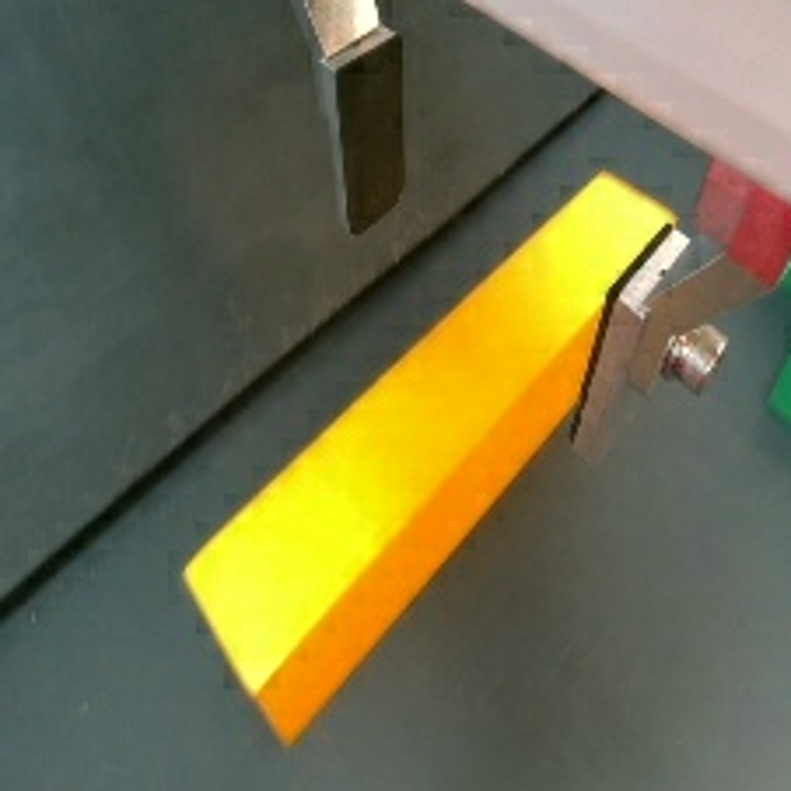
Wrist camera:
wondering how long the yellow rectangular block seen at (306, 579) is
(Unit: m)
0.198 m
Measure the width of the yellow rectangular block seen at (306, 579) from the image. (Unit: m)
0.055 m
